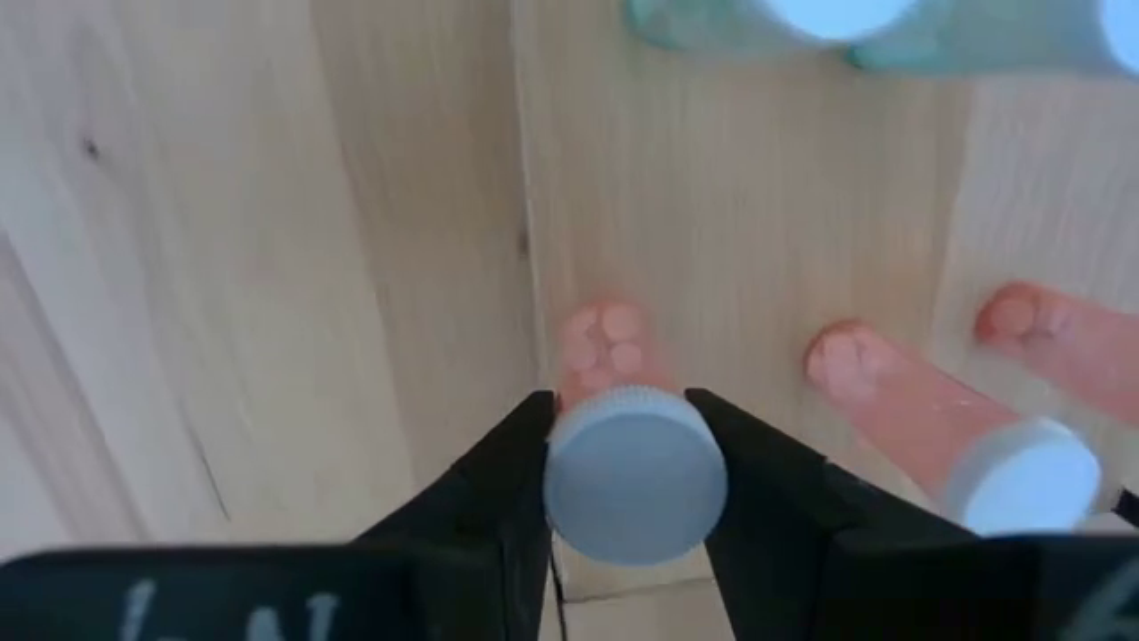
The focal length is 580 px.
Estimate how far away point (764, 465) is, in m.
0.07
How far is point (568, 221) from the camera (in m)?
0.14
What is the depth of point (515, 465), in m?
0.07
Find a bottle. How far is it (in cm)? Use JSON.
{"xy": [967, 36], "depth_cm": 9.4}
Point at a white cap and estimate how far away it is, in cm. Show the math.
Position in the image: (634, 463)
Opposite edges: (545, 476), (725, 476)
Size in the image = 725 - 545 = 180 px
Real size ≈ 2.5 cm
Distance from the camera = focal length * real size / size in the image = 580 * 2.5 / 180 = 8.1 cm
